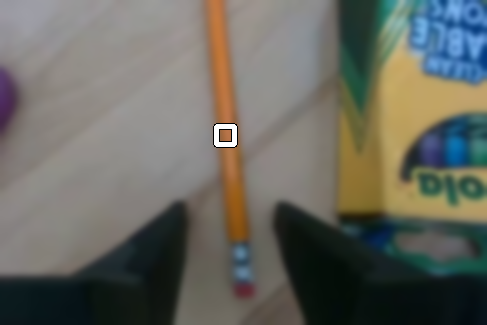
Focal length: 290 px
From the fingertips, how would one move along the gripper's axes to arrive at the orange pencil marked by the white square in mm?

3 millimeters left, then 29 millimeters up, then 8 millimeters forward

